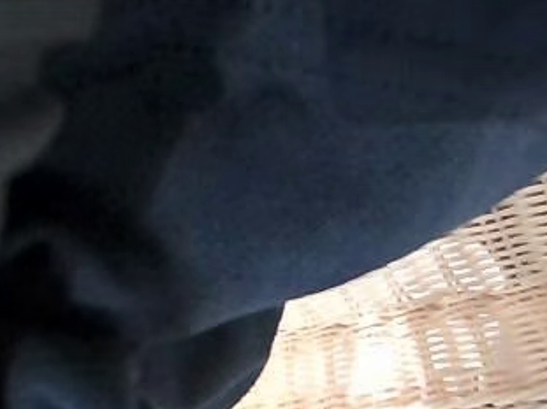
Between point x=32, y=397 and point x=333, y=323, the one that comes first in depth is point x=32, y=397.
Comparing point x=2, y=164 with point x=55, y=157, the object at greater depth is point x=55, y=157.
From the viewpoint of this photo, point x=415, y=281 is thirty-one centimetres away.
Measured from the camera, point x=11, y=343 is seven centimetres away.
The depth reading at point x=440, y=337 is thirty centimetres.
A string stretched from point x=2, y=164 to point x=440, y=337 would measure twenty-eight centimetres.
